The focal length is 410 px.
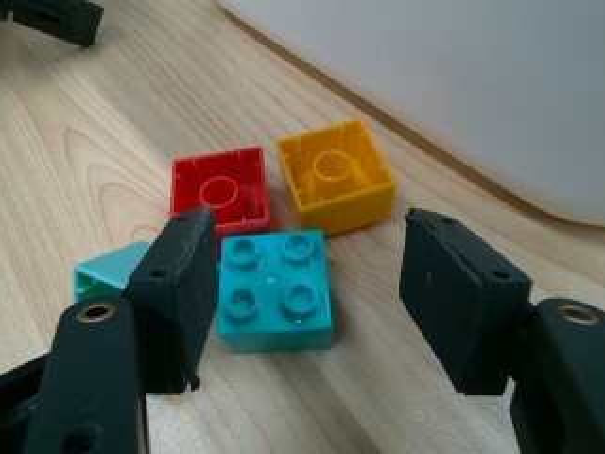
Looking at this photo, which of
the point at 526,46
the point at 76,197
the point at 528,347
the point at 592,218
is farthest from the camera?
the point at 76,197

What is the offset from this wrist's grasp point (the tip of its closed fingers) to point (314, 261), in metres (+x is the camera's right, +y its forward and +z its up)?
(0.002, 0.007, -0.002)

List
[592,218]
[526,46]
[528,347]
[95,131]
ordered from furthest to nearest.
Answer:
[95,131]
[592,218]
[526,46]
[528,347]

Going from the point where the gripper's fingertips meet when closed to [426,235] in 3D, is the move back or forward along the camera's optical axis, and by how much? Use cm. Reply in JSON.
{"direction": "back", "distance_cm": 1.9}

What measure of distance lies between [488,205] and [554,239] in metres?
0.023

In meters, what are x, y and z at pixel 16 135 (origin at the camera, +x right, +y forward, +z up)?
(-0.140, 0.191, 0.045)

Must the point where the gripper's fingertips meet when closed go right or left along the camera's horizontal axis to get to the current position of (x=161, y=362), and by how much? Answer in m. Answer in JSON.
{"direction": "left", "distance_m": 0.028}

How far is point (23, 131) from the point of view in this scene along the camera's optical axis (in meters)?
0.192

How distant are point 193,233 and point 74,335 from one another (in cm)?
3.4

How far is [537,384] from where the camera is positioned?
0.228ft

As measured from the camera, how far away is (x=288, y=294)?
112 mm

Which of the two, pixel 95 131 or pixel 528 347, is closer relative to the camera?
pixel 528 347

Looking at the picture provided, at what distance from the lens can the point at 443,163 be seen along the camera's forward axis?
0.528 feet

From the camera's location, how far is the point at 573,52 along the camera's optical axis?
9.6cm

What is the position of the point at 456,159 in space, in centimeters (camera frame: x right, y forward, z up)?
(5.9, 16.1, 2.6)

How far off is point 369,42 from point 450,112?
0.124 ft

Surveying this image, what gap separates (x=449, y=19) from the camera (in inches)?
4.52

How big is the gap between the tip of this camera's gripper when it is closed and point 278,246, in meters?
0.014

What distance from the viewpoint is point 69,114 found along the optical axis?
0.196m

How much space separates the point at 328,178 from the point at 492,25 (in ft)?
0.197

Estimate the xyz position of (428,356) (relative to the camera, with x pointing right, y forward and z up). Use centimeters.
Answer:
(3.7, 12.3, -3.8)

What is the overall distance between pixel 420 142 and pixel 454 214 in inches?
1.39

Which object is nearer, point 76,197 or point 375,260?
point 375,260

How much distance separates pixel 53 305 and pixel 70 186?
0.183ft

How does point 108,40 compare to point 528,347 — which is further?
point 108,40

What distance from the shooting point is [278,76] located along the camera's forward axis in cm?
19.8

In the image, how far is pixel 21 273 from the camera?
14.9cm
